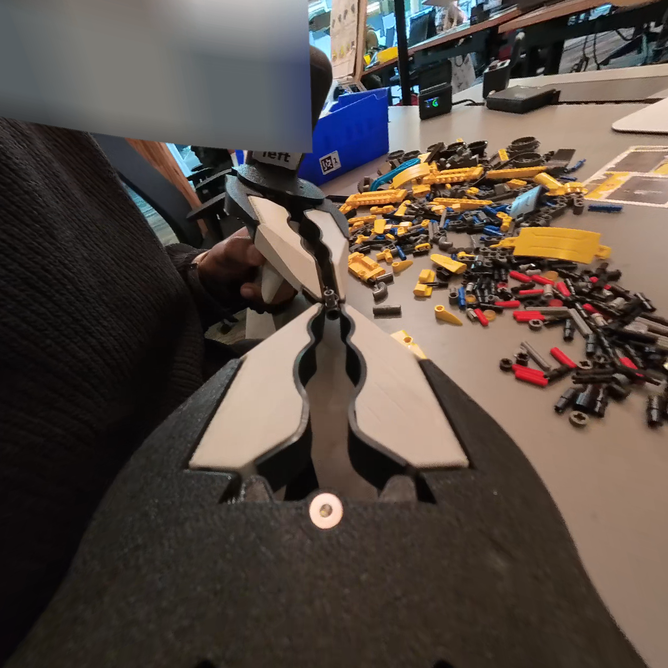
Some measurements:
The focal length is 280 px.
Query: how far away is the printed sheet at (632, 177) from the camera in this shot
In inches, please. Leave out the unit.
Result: 11.0
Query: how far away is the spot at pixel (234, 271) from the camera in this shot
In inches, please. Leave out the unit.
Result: 10.1
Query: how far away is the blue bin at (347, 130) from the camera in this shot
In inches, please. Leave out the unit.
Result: 20.5
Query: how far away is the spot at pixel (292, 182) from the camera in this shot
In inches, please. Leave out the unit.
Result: 9.2
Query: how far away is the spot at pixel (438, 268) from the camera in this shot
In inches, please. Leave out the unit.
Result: 10.2
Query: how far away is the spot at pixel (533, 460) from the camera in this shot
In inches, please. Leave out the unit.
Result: 5.5
